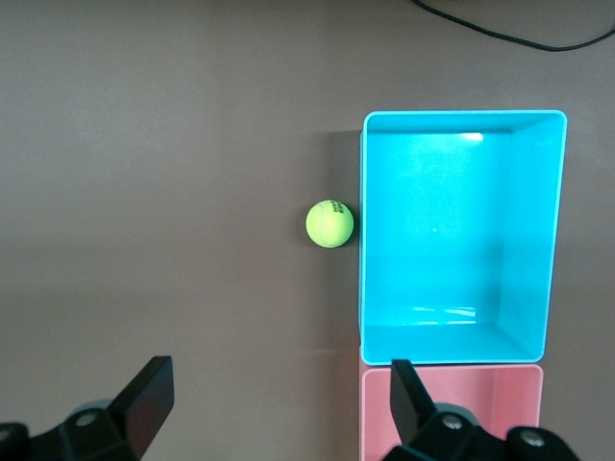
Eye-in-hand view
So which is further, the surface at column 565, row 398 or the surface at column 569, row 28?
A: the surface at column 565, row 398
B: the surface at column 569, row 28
A

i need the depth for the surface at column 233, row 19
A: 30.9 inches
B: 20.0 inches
B

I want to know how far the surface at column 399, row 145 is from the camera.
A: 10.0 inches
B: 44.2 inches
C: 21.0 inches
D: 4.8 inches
C

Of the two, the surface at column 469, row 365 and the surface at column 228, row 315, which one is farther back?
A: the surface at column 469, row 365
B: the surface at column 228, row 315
B

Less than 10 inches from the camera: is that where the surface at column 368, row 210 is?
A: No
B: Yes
A

